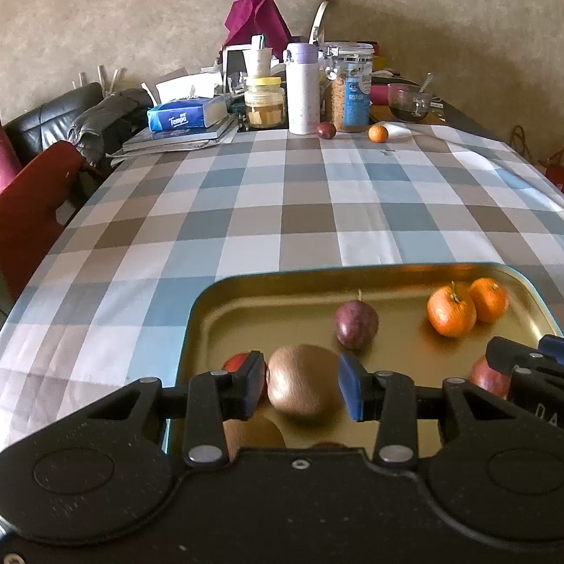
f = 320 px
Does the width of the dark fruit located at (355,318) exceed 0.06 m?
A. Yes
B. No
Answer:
B.
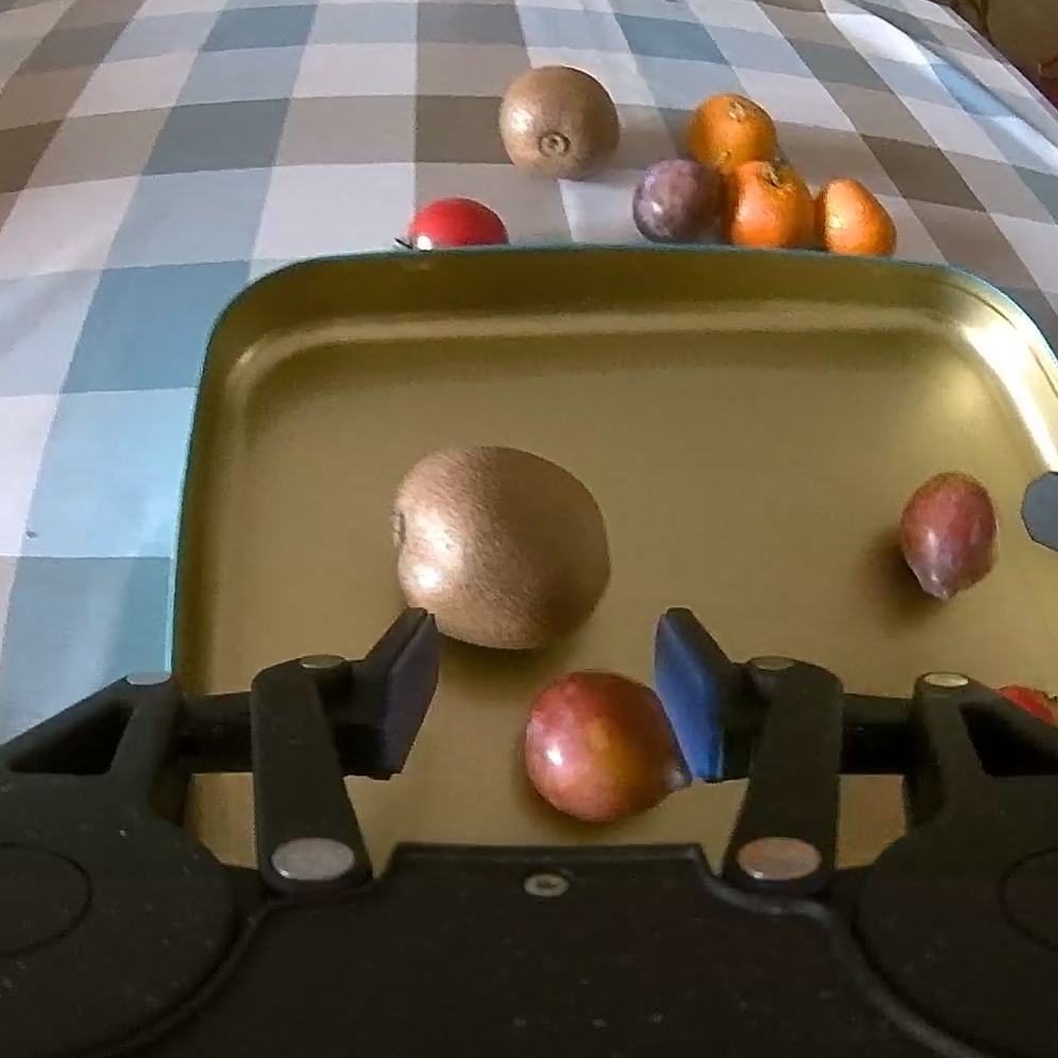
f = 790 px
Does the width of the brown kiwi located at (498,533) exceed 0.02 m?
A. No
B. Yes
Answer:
B.
